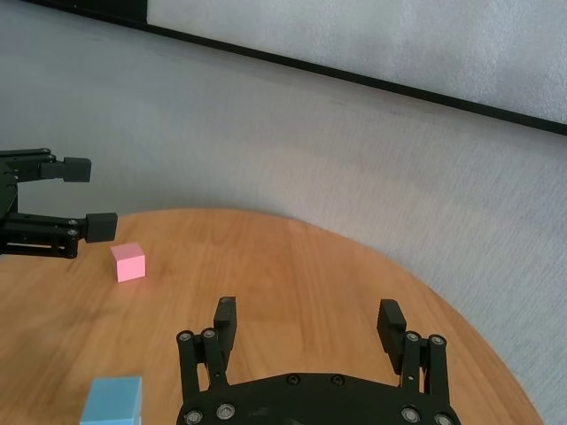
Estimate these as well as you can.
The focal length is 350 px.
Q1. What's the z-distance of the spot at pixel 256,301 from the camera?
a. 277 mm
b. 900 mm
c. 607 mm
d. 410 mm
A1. d

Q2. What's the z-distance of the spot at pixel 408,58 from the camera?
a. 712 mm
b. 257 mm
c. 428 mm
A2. c

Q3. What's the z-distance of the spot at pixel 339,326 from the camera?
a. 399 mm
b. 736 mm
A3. a

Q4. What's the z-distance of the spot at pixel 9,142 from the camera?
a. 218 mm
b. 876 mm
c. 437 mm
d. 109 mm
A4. b

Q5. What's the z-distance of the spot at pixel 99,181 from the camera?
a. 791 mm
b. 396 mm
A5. a

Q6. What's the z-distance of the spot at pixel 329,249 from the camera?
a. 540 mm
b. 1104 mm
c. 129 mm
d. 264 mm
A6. a

